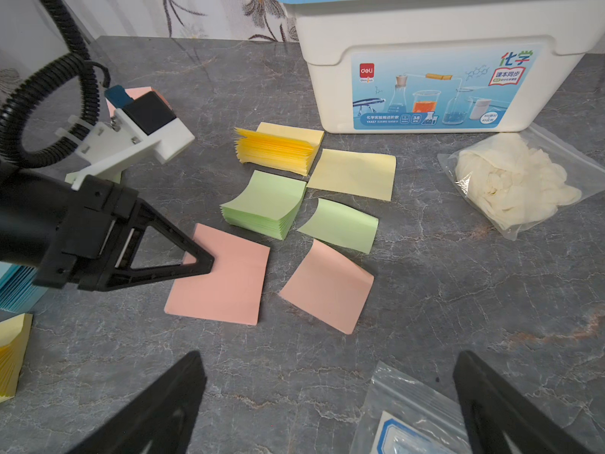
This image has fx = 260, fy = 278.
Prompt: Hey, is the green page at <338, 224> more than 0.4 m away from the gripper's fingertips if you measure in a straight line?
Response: no

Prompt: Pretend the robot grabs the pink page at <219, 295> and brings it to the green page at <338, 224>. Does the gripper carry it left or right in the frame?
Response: right

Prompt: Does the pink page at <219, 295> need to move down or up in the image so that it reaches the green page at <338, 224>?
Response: up

